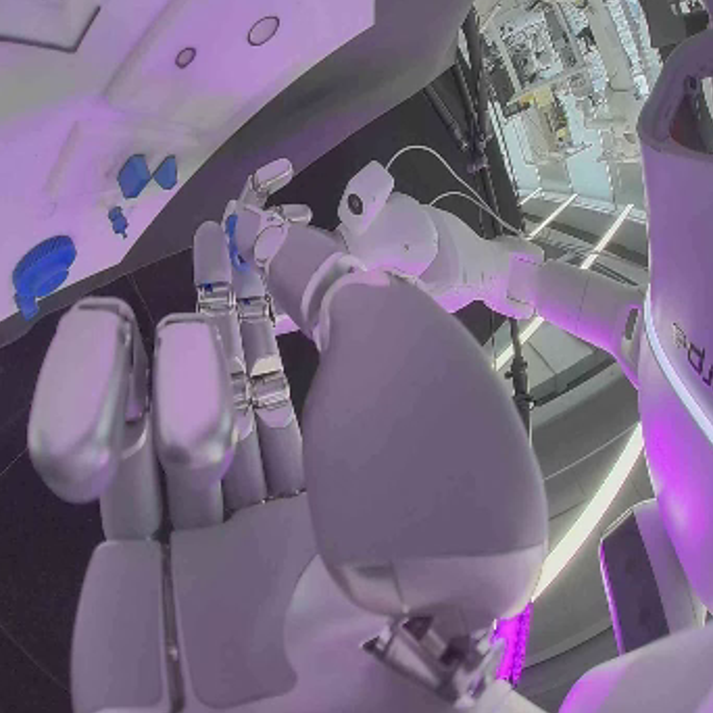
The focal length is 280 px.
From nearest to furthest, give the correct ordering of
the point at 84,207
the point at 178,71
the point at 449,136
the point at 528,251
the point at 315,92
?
the point at 178,71 → the point at 84,207 → the point at 315,92 → the point at 528,251 → the point at 449,136

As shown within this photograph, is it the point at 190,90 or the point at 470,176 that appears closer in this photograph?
the point at 190,90

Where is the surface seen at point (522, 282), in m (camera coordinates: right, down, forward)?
(0.280, -0.093, 0.424)

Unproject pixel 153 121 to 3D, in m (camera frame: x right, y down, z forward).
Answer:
(-0.127, -0.121, 0.122)

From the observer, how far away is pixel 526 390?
646 millimetres

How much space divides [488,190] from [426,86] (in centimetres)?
25.6

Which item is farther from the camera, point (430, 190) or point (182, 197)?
point (430, 190)

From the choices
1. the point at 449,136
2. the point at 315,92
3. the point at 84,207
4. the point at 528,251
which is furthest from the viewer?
the point at 449,136

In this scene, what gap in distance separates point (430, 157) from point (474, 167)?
11.3 centimetres

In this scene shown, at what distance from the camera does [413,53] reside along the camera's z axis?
11.97 inches

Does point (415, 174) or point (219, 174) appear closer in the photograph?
point (219, 174)

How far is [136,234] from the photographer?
0.871 ft

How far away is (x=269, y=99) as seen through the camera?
21.2 cm

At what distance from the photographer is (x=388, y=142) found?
589 mm

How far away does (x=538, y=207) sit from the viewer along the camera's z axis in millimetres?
3556

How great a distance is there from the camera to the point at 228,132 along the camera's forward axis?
216mm

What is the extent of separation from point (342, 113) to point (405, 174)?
254 mm

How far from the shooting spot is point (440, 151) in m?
0.622

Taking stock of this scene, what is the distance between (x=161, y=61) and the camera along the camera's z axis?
88 mm

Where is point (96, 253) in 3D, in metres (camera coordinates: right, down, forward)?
(-0.283, -0.088, 0.213)

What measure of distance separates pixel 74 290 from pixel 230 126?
0.270 meters

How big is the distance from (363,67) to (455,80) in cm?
50.5

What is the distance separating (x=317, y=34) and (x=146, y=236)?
30.5 cm
